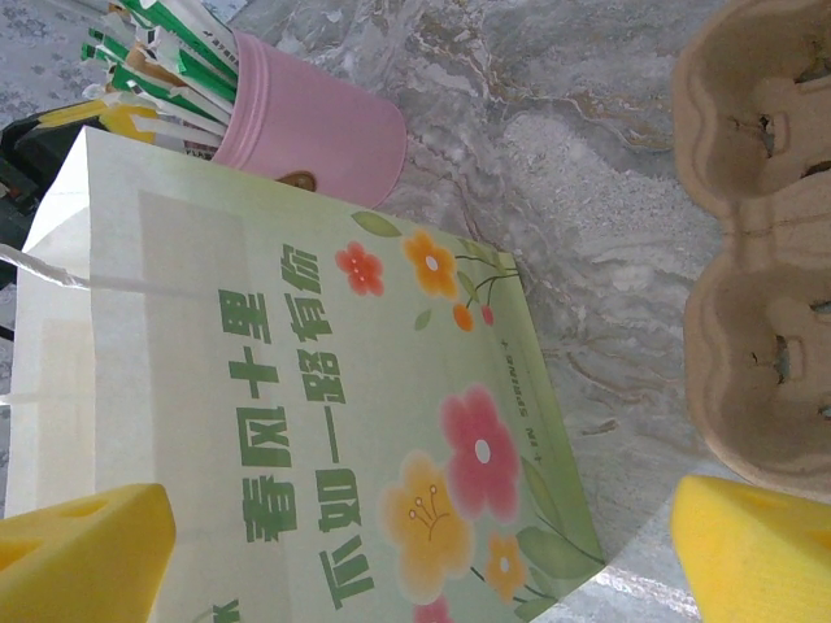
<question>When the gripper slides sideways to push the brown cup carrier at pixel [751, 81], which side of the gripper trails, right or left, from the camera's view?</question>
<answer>Left.</answer>
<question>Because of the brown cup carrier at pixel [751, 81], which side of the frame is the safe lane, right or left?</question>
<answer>Left.</answer>
